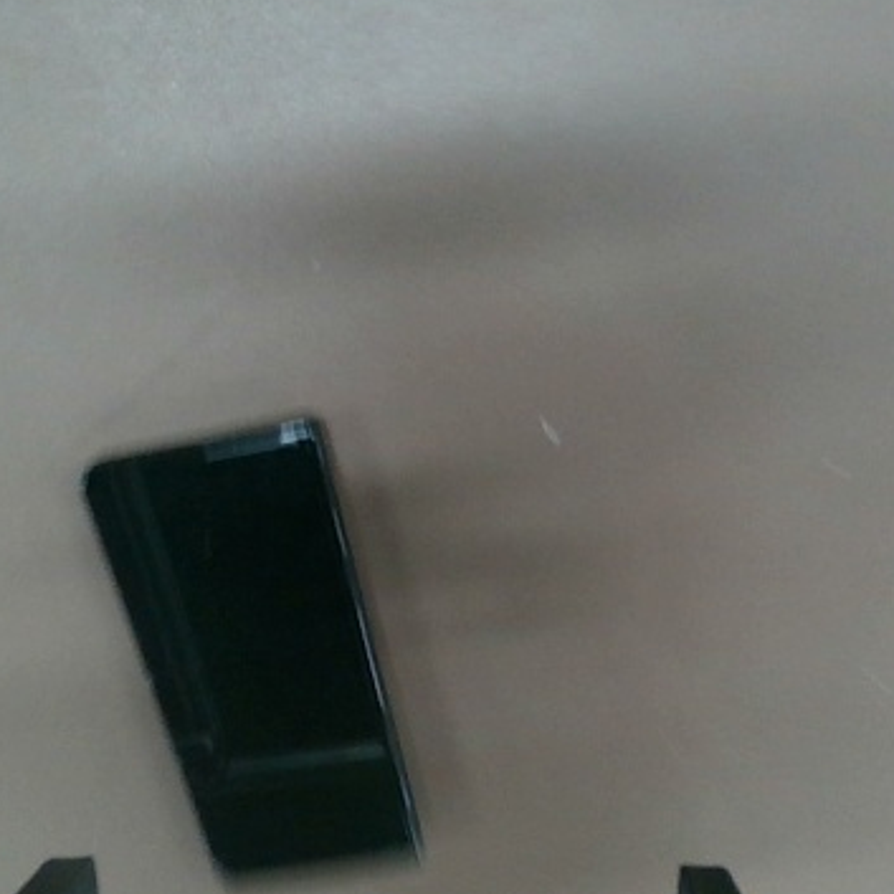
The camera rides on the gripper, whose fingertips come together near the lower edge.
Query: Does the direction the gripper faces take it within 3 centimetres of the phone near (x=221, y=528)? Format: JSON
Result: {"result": false}
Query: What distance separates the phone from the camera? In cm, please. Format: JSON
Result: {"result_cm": 29.5}
